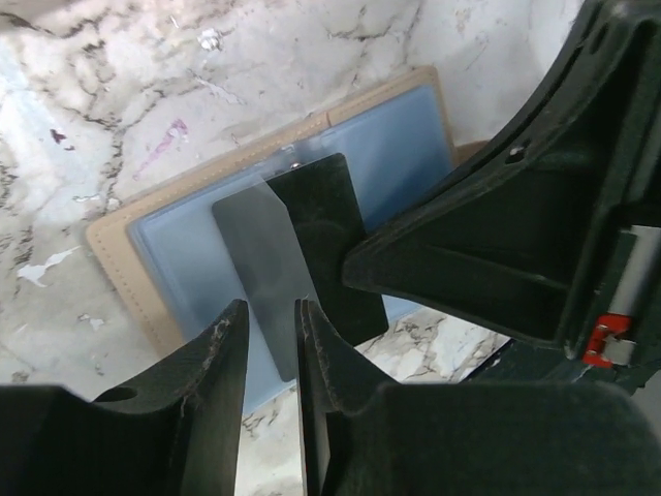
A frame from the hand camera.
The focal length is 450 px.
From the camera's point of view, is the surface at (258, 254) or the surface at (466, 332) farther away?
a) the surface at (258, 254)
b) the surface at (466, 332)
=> b) the surface at (466, 332)
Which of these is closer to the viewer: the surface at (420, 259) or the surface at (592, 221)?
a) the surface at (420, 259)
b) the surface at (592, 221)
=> b) the surface at (592, 221)
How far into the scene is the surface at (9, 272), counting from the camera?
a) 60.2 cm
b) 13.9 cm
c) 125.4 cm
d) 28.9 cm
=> b) 13.9 cm
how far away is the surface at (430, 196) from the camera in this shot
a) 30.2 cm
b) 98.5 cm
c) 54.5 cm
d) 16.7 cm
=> d) 16.7 cm
